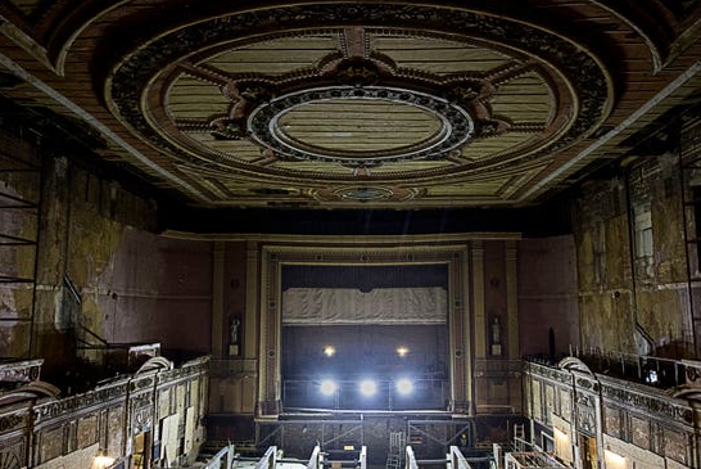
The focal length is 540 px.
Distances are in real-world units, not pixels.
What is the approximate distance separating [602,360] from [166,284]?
12337mm

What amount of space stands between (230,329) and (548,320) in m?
9.99

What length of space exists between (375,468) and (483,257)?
7.27 meters

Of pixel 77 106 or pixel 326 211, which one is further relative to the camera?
pixel 326 211

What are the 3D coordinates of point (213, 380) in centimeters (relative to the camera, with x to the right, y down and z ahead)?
(-427, 458, 1690)

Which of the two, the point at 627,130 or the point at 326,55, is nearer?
the point at 326,55

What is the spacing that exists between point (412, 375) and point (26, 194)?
13452 millimetres

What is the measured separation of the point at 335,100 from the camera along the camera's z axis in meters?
8.38

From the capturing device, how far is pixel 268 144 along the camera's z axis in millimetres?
10543

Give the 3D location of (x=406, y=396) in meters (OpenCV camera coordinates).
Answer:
(1.98, 5.74, 18.99)

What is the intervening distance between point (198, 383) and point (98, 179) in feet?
22.4

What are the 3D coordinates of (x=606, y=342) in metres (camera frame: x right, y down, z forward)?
(6.23, 2.62, 12.94)

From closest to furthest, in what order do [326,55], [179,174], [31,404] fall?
1. [326,55]
2. [31,404]
3. [179,174]

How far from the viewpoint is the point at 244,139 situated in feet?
34.0

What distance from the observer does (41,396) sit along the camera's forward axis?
8.48 metres

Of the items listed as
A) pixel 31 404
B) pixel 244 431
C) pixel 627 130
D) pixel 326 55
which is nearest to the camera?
pixel 326 55

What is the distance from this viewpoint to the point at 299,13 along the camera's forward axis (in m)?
5.95

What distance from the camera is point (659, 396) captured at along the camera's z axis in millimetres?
8758

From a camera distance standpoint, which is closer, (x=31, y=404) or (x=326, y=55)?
(x=326, y=55)

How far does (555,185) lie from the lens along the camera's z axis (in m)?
14.5

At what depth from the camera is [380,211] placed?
60.1ft

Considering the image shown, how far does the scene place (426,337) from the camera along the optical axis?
20.0 m

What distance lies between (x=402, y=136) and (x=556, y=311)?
9.16 metres
